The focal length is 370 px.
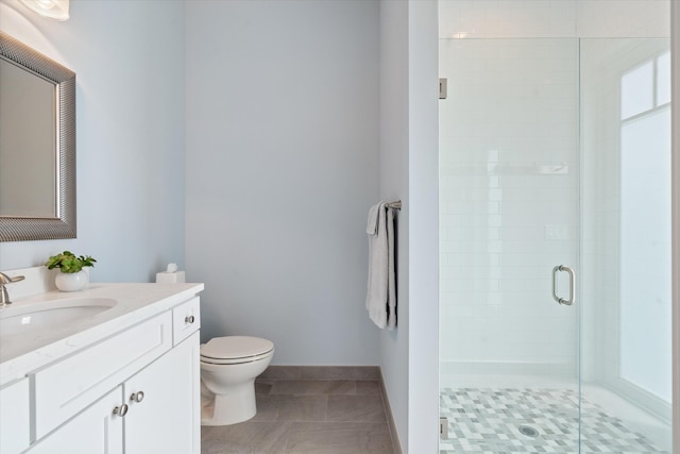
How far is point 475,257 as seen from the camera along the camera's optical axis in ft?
6.46

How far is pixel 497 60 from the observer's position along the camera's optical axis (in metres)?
1.96

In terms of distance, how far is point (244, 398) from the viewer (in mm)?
2020

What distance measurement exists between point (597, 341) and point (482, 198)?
2.88 feet

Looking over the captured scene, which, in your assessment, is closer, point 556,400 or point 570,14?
point 556,400

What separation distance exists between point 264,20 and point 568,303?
2.56 m

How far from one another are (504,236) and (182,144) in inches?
83.9

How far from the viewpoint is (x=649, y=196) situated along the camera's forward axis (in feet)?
4.93

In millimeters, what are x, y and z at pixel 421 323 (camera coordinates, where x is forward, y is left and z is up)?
(1436, -320, -380)

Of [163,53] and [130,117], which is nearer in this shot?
[130,117]

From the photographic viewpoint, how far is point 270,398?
7.45ft

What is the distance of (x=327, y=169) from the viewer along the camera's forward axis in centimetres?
254

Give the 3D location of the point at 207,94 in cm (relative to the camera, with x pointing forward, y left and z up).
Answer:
(254, 92, 92)

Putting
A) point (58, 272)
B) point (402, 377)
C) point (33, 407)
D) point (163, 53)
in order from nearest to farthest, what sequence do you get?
point (33, 407)
point (58, 272)
point (402, 377)
point (163, 53)

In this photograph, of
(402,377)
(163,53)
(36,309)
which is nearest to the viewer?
(36,309)

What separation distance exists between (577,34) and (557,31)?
0.38 ft

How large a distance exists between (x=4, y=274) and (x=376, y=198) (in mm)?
1941

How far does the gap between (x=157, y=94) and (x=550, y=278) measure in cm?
247

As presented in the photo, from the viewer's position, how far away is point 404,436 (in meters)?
1.53

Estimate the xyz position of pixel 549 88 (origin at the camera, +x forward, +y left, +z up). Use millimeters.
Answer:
(1911, -1098, 723)

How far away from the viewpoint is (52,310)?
44.9 inches

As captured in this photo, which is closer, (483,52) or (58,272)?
(58,272)

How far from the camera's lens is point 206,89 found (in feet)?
8.33
